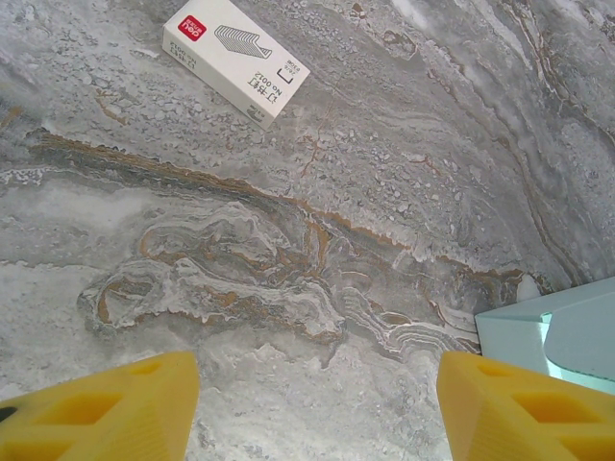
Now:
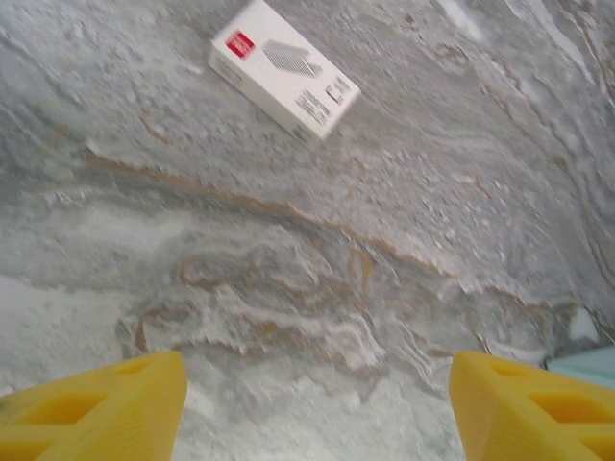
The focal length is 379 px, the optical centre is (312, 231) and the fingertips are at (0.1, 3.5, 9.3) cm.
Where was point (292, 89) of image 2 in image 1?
[244, 71]
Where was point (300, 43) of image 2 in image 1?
[251, 28]
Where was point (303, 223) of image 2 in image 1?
[260, 198]
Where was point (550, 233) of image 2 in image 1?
[496, 207]
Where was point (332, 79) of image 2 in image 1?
[283, 62]
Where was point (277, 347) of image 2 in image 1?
[238, 316]
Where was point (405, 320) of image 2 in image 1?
[361, 288]
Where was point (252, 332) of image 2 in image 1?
[213, 303]
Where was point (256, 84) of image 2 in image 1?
[209, 67]
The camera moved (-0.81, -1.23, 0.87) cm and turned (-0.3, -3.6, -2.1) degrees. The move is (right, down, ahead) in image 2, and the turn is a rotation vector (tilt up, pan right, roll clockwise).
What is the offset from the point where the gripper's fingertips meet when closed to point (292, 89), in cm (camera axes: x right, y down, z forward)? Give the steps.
Same point in image 1: (244, 71)
Lens distortion: small
With the camera's turn undone = (244, 71) rotated by (0.3, 3.6, 2.1) degrees = (274, 68)
Parallax in y = 68 - 89 = -21 px
Pixels from centre = 68 - 231 = -163 px
Depth = (focal length * move down - pixels from centre * move ahead) / parallax = (379 * (-1.23) - (-163) * 0.87) / (-21) = (-466.17 - (-141.81)) / (-21) = -324.36 / (-21) = 15.4 cm
Right of the camera = (x - centre x) * depth / focal length = (292 - 312) * 15.4 / 379 = -0.8 cm
Down from the camera = (y - centre y) * depth / focal length = (89 - 231) * 15.4 / 379 = -5.8 cm
Offset = (right, down, depth) - fingertips = (-0.8, -5.8, 15.4) - (0.1, 3.5, 9.3) = (-0.9, -9.3, 6.1) cm
Between the fingers? no
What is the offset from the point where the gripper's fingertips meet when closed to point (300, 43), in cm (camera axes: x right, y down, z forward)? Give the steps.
Same point in image 1: (251, 28)
Lens distortion: small
With the camera's turn undone = (251, 28) rotated by (0.3, 3.6, 2.1) degrees = (283, 25)
Parallax in y = 25 - 43 = -18 px
Pixels from centre = 25 - 231 = -206 px
Depth = (focal length * move down - pixels from centre * move ahead) / parallax = (379 * (-1.23) - (-206) * 0.87) / (-18) = (-466.17 - (-179.22)) / (-18) = -286.95 / (-18) = 15.9 cm
Right of the camera = (x - centre x) * depth / focal length = (300 - 312) * 15.9 / 379 = -0.5 cm
Down from the camera = (y - centre y) * depth / focal length = (43 - 231) * 15.9 / 379 = -7.9 cm
Offset = (right, down, depth) - fingertips = (-0.5, -7.9, 15.9) - (0.1, 3.5, 9.3) = (-0.6, -11.4, 6.6) cm
Between the fingers? no
